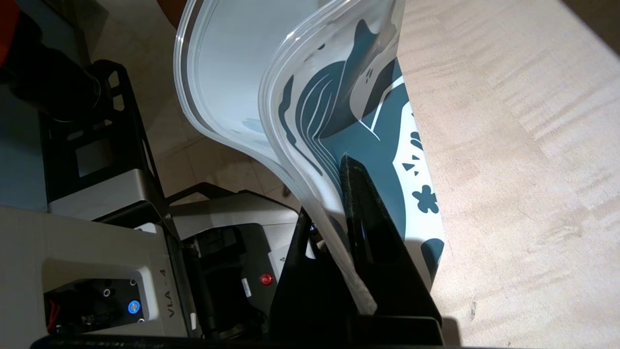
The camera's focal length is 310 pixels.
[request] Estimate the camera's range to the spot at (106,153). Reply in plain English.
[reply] The camera is separated from the spot at (106,153) by 47.7 cm.
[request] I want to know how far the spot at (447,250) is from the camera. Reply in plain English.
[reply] Measured from the camera, the spot at (447,250) is 18.7 cm away.
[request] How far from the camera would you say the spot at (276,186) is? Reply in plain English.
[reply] Looking through the camera, the spot at (276,186) is about 101.5 cm away.
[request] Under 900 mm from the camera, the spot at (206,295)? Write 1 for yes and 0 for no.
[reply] 1
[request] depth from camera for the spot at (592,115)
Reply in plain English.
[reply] The depth of the spot at (592,115) is 19.8 cm.
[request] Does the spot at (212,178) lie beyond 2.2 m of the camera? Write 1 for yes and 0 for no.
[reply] 0
